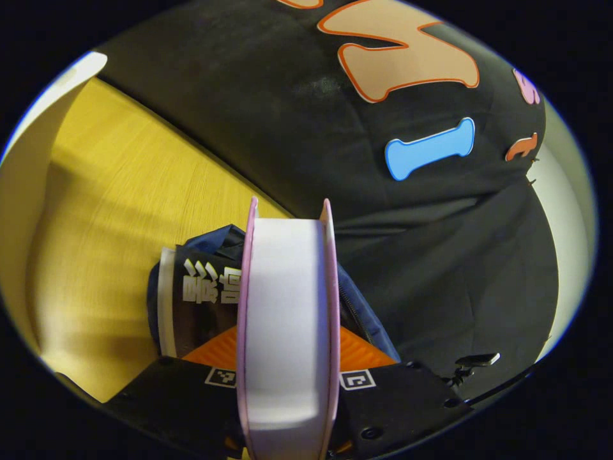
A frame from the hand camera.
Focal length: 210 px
**What's the depth to the spot at pixel <117, 216> in m? Tell me briefly.**
Depth: 0.162 metres.

**What's the camera depth reading for the spot at pixel <423, 112> in m? Tell me briefly.**
About 0.273 metres from the camera.

**Does the camera see the spot at pixel <153, 233> at a greater distance than the spot at pixel <278, 356>?**
yep

